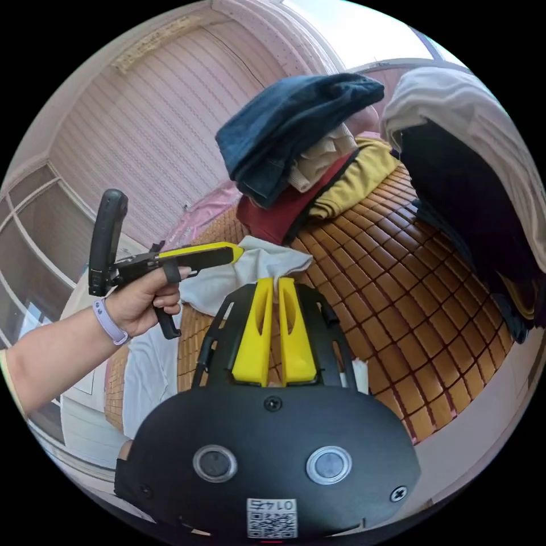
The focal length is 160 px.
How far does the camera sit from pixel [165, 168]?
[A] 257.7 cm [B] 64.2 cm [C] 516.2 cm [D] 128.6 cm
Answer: D
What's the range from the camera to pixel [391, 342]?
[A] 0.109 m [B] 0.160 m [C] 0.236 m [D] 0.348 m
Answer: B
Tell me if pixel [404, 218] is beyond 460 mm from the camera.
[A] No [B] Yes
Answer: A
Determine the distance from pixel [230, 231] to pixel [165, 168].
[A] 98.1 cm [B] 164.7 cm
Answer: B
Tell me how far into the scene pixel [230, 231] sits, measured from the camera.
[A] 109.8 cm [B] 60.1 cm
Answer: B
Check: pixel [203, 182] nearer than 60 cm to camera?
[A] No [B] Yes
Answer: A
